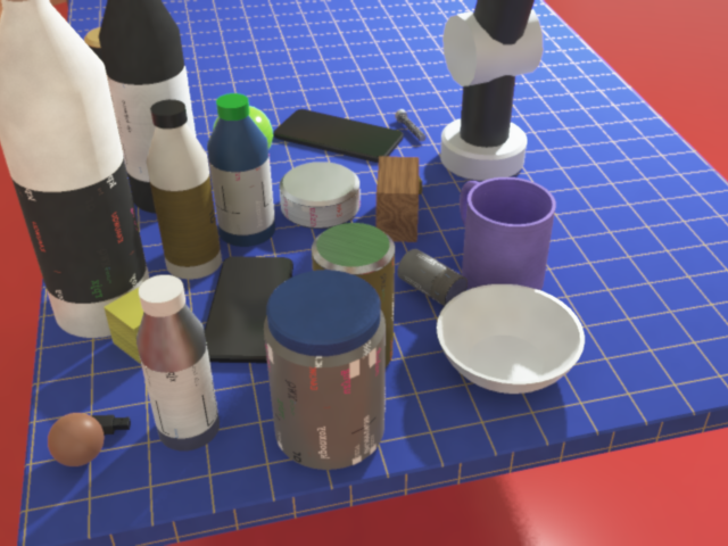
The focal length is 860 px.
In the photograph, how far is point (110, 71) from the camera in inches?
32.95

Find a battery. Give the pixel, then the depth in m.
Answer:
(431, 276), 0.795 m

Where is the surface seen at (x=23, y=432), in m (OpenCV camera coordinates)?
(-0.603, 0.284, 1.556)

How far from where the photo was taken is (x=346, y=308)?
60.1cm

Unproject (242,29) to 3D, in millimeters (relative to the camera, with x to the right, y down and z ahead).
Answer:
(-183, -369, 1310)

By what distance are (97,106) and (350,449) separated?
324 mm

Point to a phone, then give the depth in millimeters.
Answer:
(339,134), 1043 millimeters

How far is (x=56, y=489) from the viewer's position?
65.0cm

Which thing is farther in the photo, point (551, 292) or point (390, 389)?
point (551, 292)

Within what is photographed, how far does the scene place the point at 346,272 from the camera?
63.2cm

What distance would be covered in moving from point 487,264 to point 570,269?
0.111m

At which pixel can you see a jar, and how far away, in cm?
(327, 367), 58.5 cm

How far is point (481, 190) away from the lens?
0.811 m

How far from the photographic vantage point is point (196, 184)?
0.783 metres

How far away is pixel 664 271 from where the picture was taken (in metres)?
0.845

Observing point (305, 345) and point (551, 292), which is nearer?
point (305, 345)

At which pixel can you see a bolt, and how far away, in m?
[410,124], 1.055 m

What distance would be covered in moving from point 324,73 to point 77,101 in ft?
1.923

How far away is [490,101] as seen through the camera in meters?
0.930

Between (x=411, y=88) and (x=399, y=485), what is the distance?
0.645 m

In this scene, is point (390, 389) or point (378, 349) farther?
point (390, 389)
